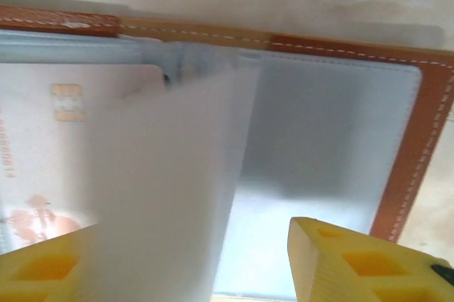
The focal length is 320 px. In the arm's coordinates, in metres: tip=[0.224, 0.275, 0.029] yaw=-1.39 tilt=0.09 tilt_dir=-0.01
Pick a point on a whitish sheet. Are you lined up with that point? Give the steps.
Whitish sheet: pixel (170, 182)
Going straight down, the gripper lands at: (210, 199)
Error right in the picture: about -0.013 m
Error up in the picture: about 0.007 m
Picture right, in the arm's axes = (cos(yaw), sin(yaw)) = (cos(-1.39), sin(-1.39)) = (0.180, -0.984)
Picture up, in the arm's axes = (-sin(yaw), cos(yaw)) = (0.984, 0.180)
Move = error right * picture right + error up * picture up = -0.013 * (0.180, -0.984) + 0.007 * (0.984, 0.180) = (0.005, 0.014) m
Target = tip + move = (0.224, 0.275) + (0.005, 0.014) = (0.229, 0.289) m
Length of the move = sqrt(0.005^2 + 0.014^2) = 0.015 m
Lined up (within 0.02 m)? 0.015 < 0.02, so yes
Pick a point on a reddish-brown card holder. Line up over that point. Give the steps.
Reddish-brown card holder: pixel (425, 135)
Going straight down, the gripper lands at: (210, 199)
Error right in the picture: about 0.073 m
Error up in the picture: about 0.022 m
Picture right, in the arm's axes = (cos(yaw), sin(yaw)) = (cos(-1.39), sin(-1.39)) = (0.180, -0.984)
Picture up, in the arm's axes = (-sin(yaw), cos(yaw)) = (0.984, 0.180)
Move = error right * picture right + error up * picture up = 0.073 * (0.180, -0.984) + 0.022 * (0.984, 0.180) = (0.035, -0.068) m
Target = tip + move = (0.224, 0.275) + (0.035, -0.068) = (0.259, 0.207) m
Length of the move = sqrt(0.035^2 + (-0.068)^2) = 0.076 m
Lined up to begin with (within 0.02 m)? 0.076 >= 0.02, so no
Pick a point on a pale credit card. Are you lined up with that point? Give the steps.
Pale credit card: pixel (34, 151)
Going straight down, the gripper lands at: (210, 199)
Error right in the picture: about -0.056 m
Error up in the picture: about 0.019 m
Picture right, in the arm's axes = (cos(yaw), sin(yaw)) = (cos(-1.39), sin(-1.39)) = (0.180, -0.984)
Picture up, in the arm's axes = (-sin(yaw), cos(yaw)) = (0.984, 0.180)
Move = error right * picture right + error up * picture up = -0.056 * (0.180, -0.984) + 0.019 * (0.984, 0.180) = (0.009, 0.059) m
Target = tip + move = (0.224, 0.275) + (0.009, 0.059) = (0.233, 0.334) m
Length of the move = sqrt(0.009^2 + 0.059^2) = 0.060 m
Lined up (within 0.02 m)? 0.060 >= 0.02, so no
